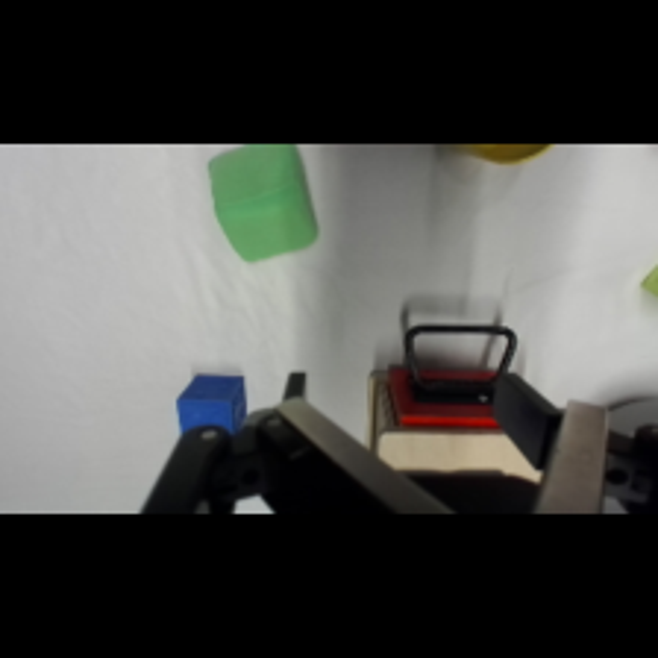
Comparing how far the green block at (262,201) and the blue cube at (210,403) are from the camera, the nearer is the green block.
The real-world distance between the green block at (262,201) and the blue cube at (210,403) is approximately 20.9 cm.
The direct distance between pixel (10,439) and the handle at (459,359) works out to 56.9 cm.
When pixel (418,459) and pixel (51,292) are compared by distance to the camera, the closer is pixel (418,459).
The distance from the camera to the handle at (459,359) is 39.6 cm.
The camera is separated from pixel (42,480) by 48.0 cm.
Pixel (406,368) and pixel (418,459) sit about 10.6 cm from each other.
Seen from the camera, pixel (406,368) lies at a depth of 39.8 cm.
